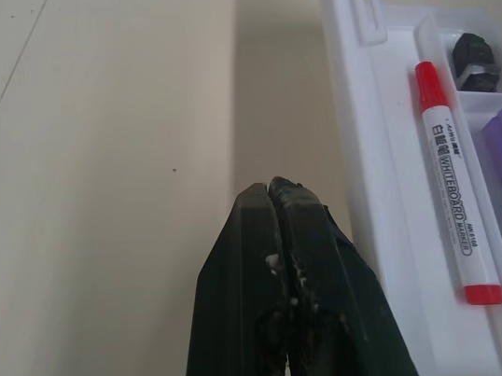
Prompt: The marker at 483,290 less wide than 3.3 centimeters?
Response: Yes.

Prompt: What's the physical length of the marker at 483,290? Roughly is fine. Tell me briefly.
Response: It's about 12 centimeters long.

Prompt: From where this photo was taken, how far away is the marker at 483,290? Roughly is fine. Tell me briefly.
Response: Depth: 15 centimeters.

